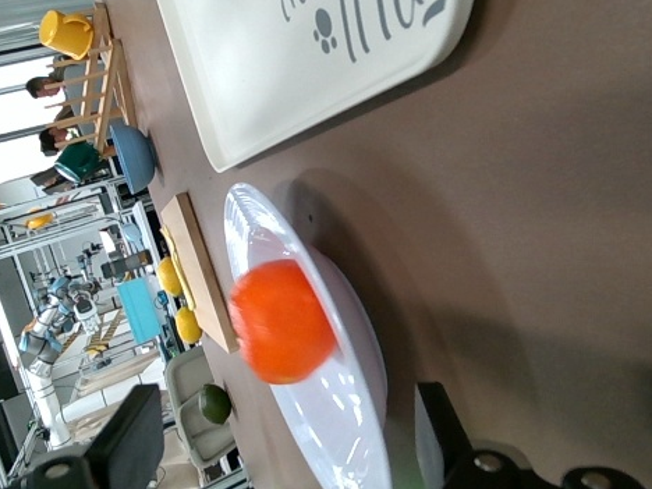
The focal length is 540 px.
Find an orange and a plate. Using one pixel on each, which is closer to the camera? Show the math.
Orange: at (279, 318), depth: about 29.6 cm
Plate: at (335, 410), depth: about 36.2 cm
Depths: 29.6 < 36.2
Closer to the camera: orange
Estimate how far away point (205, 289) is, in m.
0.807
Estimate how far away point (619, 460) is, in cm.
15.5
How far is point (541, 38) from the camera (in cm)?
13.6
